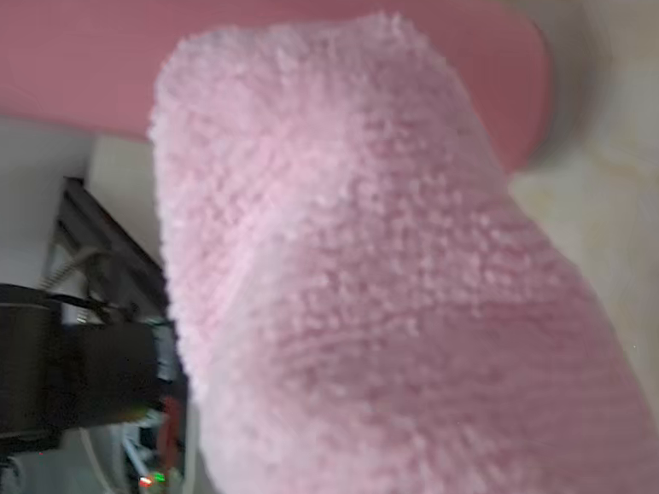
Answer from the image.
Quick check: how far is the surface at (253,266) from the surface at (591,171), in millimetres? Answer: Approx. 182 millimetres.
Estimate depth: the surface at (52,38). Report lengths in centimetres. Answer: Approx. 12.2 centimetres.
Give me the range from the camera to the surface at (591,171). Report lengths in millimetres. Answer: Approx. 206 millimetres.
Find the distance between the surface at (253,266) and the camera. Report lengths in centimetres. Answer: Approx. 6.2 centimetres.
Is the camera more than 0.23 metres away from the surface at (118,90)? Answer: No.
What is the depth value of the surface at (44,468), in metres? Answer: Approx. 0.635 metres.
